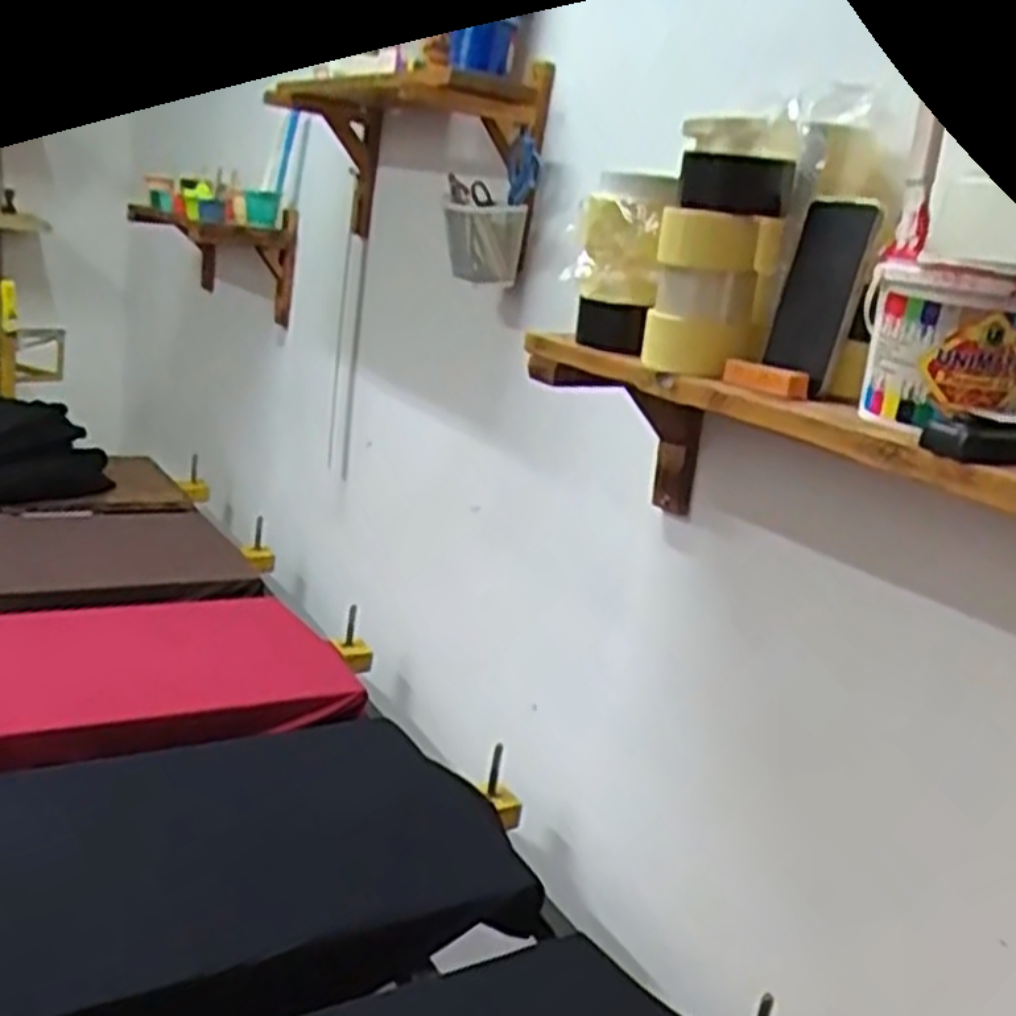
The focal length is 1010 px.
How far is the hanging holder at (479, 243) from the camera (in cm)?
153.7
